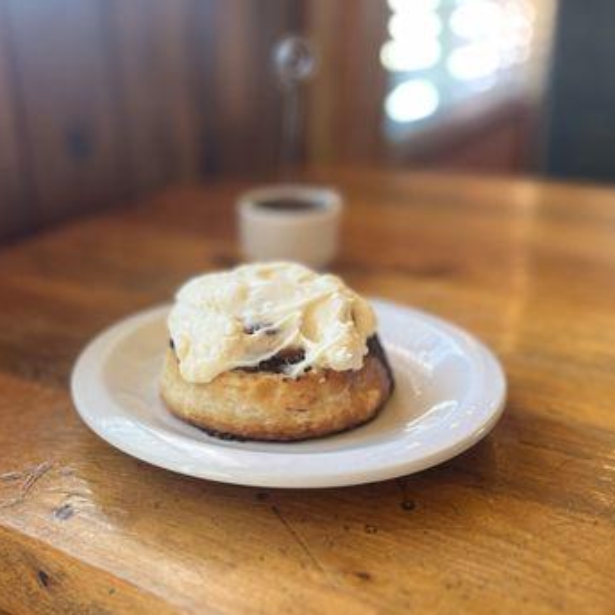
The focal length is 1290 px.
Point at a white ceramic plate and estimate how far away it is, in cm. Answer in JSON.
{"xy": [362, 454], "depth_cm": 50.9}
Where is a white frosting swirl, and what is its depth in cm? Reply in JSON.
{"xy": [269, 320], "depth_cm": 54.6}
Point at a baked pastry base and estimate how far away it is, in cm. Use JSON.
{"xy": [279, 401], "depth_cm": 53.3}
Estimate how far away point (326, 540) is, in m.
0.502
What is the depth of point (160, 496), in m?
0.529
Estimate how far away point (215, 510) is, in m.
0.520
